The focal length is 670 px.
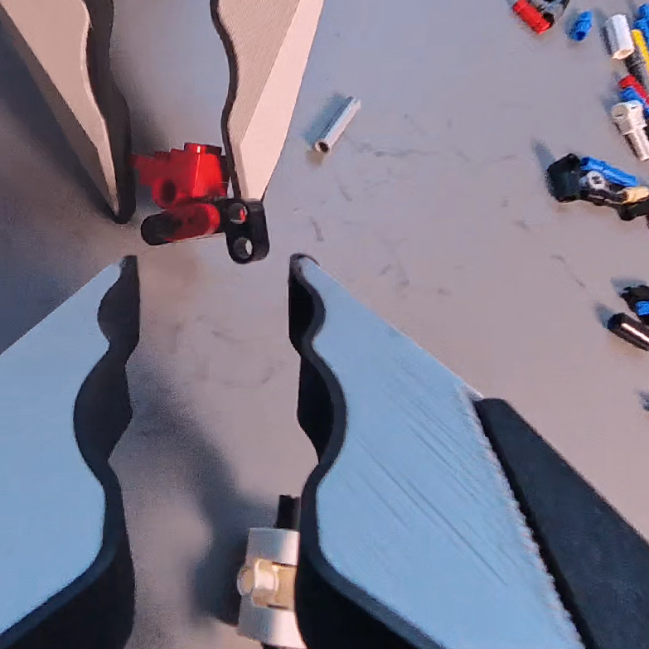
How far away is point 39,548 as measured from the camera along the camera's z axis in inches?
2.70

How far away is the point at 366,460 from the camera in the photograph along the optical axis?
87 mm

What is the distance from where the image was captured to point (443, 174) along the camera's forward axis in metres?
0.23

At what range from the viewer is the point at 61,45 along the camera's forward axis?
0.455 ft

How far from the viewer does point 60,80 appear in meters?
0.14

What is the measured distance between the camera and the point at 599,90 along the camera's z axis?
28.6 centimetres

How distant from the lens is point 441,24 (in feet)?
0.84
